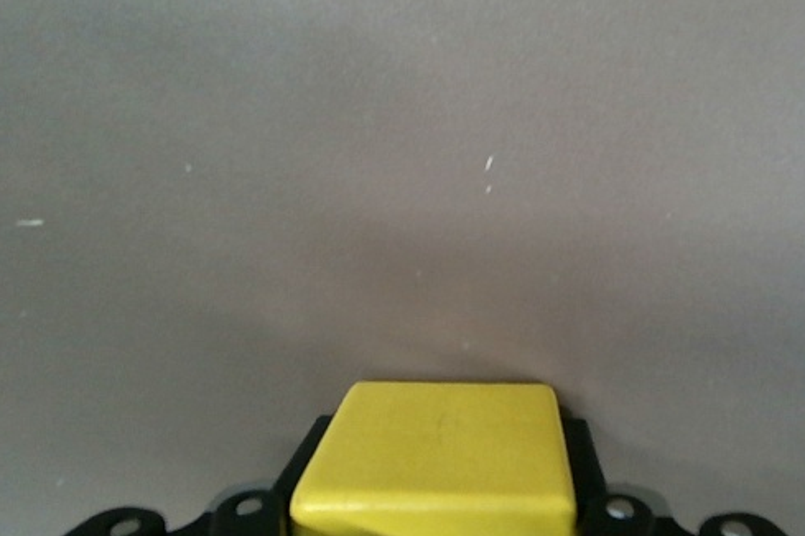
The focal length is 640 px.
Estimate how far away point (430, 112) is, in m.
0.143
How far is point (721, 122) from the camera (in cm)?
14.1
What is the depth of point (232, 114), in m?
0.145
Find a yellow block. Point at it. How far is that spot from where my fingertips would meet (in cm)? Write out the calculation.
Where the fingertips would meet: pixel (456, 454), depth ≈ 16.4 cm
Yellow block: pixel (433, 503), depth ≈ 10.9 cm
Forward = object depth - fingertip depth = 10.9 - 16.4 = -5.5 cm
Right of the fingertips ≈ 0.0 cm
Down from the fingertips ≈ -1.1 cm
Total distance = √(forward² + right² + down²) = √((-5.5)² + 0.0² + (-1.1)²) = 5.6 cm
